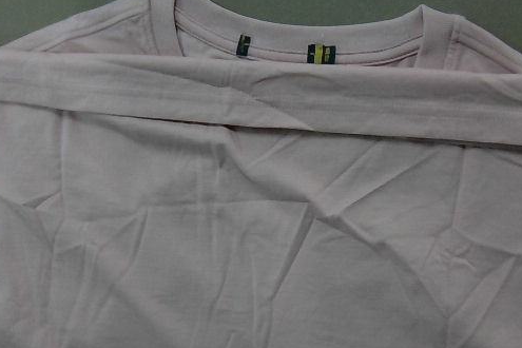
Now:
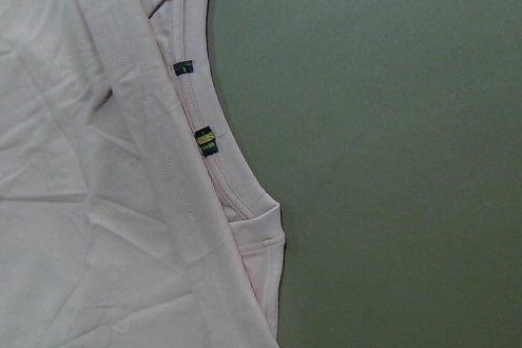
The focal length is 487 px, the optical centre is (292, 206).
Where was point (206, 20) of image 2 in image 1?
out of view
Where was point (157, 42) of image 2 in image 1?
out of view
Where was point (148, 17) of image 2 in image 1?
out of view
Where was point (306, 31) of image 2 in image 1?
out of view
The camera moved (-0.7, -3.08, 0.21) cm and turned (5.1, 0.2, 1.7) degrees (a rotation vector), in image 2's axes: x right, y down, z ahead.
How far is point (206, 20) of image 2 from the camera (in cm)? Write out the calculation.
Match in image 1: out of view, so can't triangulate
Depth ≈ 31.5 cm
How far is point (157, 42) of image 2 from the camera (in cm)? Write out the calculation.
Match in image 1: out of view, so can't triangulate
Depth ≈ 31.9 cm
